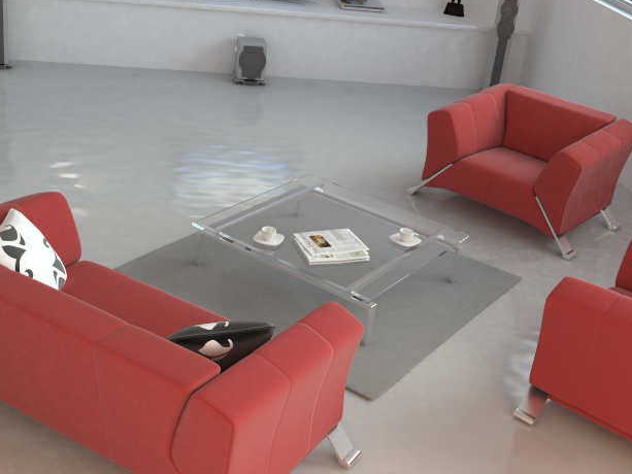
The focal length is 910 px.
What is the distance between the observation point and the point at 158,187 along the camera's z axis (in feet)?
20.1

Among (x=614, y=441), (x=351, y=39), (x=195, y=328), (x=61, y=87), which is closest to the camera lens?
(x=195, y=328)

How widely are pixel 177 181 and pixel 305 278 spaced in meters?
1.85

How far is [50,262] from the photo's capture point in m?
3.95

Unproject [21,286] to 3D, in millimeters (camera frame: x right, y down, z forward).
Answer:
(-1085, 183, 3380)

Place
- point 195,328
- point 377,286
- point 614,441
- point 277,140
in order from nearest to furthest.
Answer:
point 195,328, point 614,441, point 377,286, point 277,140

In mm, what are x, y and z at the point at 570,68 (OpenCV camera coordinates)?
(2270, -1503, 8085)

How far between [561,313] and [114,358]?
6.51 ft

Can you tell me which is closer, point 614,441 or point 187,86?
point 614,441

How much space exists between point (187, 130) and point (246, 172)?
90 cm

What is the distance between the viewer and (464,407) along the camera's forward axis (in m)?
4.28

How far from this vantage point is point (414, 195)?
651 cm

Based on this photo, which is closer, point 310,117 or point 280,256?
point 280,256

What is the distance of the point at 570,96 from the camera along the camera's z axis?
807cm

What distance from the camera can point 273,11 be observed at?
8437mm

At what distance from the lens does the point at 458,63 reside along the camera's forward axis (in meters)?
9.01

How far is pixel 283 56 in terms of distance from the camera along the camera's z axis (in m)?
8.69

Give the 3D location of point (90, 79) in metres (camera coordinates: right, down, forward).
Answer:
(-1.99, -1.39, 8.02)

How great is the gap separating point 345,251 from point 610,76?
3656mm

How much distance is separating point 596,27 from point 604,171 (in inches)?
85.1

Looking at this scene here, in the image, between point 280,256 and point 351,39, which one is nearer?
point 280,256

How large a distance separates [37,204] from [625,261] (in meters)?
2.92

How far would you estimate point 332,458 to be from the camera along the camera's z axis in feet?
12.6
